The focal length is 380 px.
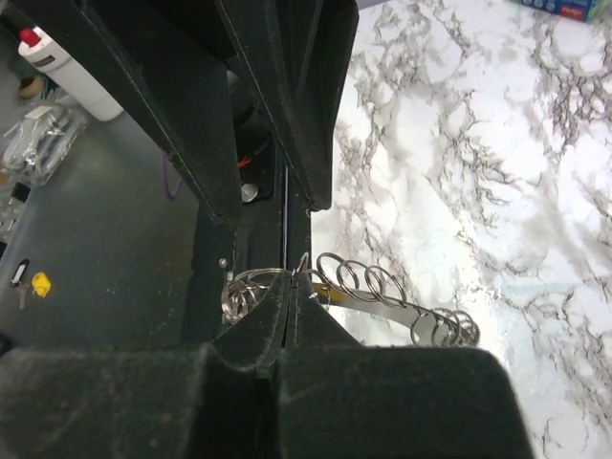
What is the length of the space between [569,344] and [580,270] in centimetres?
7.1

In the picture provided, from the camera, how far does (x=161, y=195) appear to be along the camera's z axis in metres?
0.568

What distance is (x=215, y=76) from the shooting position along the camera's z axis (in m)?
0.155

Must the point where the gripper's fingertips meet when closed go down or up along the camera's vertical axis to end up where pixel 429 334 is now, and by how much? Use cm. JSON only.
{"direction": "down", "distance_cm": 7.8}

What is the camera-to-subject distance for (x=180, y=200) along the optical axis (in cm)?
55.0

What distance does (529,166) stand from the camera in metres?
0.403

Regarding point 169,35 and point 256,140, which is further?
point 256,140

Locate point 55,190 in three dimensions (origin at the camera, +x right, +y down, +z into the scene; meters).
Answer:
(-0.451, -0.073, 0.663)

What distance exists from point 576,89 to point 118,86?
496mm

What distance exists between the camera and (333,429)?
0.097 ft

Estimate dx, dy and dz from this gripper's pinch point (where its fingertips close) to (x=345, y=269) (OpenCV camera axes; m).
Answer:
(0.047, 0.022, 0.266)

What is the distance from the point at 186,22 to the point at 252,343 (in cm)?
12.7

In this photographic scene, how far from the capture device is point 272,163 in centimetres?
51.7

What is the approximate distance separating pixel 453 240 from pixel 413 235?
0.042 metres

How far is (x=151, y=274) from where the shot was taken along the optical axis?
50.0cm

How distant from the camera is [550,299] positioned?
33.7 cm

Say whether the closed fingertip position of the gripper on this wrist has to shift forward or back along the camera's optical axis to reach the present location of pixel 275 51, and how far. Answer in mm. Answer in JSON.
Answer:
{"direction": "back", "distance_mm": 45}

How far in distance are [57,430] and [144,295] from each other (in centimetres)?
50.1

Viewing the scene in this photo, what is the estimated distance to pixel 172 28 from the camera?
136 millimetres

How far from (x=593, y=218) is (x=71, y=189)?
2.462 feet

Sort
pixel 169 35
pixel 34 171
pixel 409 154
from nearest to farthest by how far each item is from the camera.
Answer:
pixel 169 35, pixel 409 154, pixel 34 171

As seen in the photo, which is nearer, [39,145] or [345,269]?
[345,269]

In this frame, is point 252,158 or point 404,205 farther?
point 252,158

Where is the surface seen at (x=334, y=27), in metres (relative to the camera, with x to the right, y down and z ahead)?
(0.010, -0.076, 0.139)

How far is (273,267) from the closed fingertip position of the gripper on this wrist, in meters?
0.301

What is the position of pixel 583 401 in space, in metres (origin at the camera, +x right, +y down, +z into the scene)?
(0.220, 0.135, 0.296)

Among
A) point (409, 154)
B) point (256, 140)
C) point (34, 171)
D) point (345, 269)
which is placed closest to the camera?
point (345, 269)
